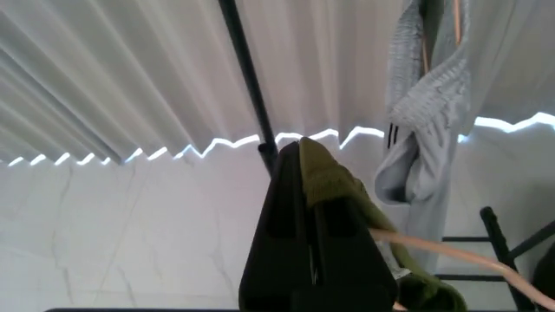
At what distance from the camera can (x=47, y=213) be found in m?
1.577

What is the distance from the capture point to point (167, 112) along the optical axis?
1.439m

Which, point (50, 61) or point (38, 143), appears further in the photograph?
point (38, 143)

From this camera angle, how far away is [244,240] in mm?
1269

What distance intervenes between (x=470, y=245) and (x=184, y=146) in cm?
147.2

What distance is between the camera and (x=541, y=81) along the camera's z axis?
1103 mm

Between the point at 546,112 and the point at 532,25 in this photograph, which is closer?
the point at 532,25

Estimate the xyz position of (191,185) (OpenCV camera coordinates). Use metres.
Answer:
(-0.455, 0.149, 1.518)

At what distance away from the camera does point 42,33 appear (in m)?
1.095

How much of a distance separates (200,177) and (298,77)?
753 millimetres

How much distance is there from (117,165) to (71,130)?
308mm

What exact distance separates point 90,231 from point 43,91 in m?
0.724

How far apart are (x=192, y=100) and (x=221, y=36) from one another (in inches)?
15.59

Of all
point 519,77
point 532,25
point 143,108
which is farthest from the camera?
point 143,108

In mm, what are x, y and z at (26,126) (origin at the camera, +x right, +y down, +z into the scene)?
(-1388, -176, 1551)

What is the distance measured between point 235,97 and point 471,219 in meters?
1.148

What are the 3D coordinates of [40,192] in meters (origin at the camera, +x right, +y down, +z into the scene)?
(-1.430, 0.215, 1.693)

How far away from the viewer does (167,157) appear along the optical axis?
1.680 m

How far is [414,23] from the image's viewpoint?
1.266 feet

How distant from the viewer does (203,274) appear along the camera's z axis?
120.8cm

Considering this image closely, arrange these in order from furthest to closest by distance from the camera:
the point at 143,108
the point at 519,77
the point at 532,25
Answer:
the point at 143,108 → the point at 519,77 → the point at 532,25

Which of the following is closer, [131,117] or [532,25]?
[532,25]

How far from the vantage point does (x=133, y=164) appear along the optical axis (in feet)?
5.569
